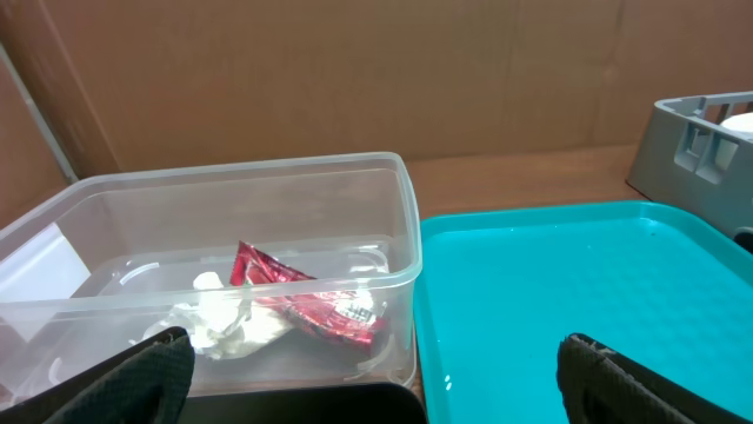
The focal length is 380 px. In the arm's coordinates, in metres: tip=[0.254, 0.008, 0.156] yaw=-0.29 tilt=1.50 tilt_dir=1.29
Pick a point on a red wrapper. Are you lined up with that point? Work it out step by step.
Red wrapper: pixel (335, 316)
Going straight down, the gripper lands: below the picture
Offset right in the picture ≈ -0.034 m
Offset up in the picture ≈ 0.113 m
Picture right, in the arm's axes = (cos(yaw), sin(yaw)) = (cos(-0.29), sin(-0.29)) = (0.958, -0.286)
Picture up, in the arm's axes = (-sin(yaw), cos(yaw)) = (0.286, 0.958)
Move = offset right · picture right + offset up · picture up = -0.034 · (0.958, -0.286) + 0.113 · (0.286, 0.958) = (0.000, 0.118) m
New position = tip + move = (0.254, 0.008) + (0.000, 0.118) = (0.254, 0.126) m
Distance to move = √(0.000² + 0.118²) = 0.118 m
Lined up (within 0.02 m)? 0.118 ≥ 0.02, so no
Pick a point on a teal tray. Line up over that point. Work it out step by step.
Teal tray: pixel (620, 271)
Going straight down, the gripper lands: below the picture
Offset right in the picture ≈ 0.214 m
Offset up in the picture ≈ 0.213 m
Picture right, in the arm's axes = (cos(yaw), sin(yaw)) = (cos(-0.29), sin(-0.29)) = (0.958, -0.286)
Picture up, in the arm's axes = (-sin(yaw), cos(yaw)) = (0.286, 0.958)
Move = offset right · picture right + offset up · picture up = 0.214 · (0.958, -0.286) + 0.213 · (0.286, 0.958) = (0.266, 0.143) m
New position = tip + move = (0.254, 0.008) + (0.266, 0.143) = (0.520, 0.151) m
Distance to move = √(0.266² + 0.143²) = 0.302 m
Lined up already (within 0.02 m)? 0.302 ≥ 0.02, so no
